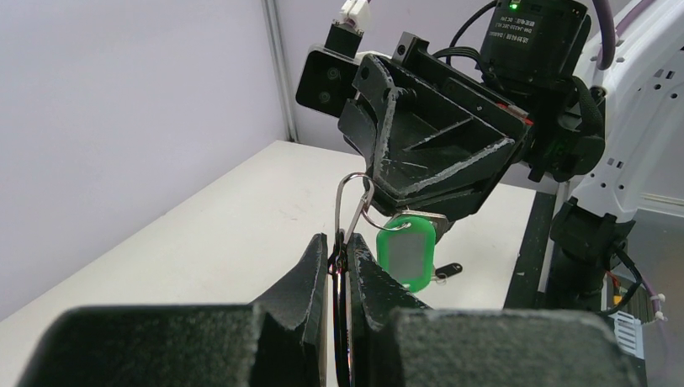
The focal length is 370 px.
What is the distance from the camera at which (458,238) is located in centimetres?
65.3

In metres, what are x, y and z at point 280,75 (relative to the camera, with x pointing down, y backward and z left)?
(-0.324, -1.004, 0.168)

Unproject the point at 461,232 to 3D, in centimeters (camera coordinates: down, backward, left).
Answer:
(7.2, -66.3, -21.8)

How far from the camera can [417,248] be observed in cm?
12.6

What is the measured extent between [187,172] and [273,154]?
0.239 m

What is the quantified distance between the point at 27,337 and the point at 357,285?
28.08 inches

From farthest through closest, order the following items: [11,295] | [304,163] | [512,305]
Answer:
[304,163], [11,295], [512,305]

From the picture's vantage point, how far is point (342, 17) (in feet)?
0.820

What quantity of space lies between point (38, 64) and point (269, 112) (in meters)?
0.530

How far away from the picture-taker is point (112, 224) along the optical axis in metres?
0.715

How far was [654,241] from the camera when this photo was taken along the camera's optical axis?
604 millimetres

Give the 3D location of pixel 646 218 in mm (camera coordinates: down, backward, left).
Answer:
(45, -652, -556)

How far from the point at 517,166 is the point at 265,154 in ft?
2.074

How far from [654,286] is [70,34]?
3.221 feet

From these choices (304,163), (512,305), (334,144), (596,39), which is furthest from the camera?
(334,144)

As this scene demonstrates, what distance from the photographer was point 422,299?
21.73 inches

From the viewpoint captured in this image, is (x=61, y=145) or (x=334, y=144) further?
(x=334, y=144)

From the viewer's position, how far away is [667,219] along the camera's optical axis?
0.645 meters

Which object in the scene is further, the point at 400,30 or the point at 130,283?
the point at 400,30

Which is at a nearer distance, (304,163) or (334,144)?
(304,163)

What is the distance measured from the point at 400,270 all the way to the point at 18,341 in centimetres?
70.5

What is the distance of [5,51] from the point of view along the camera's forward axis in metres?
0.526

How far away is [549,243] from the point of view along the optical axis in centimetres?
62.1
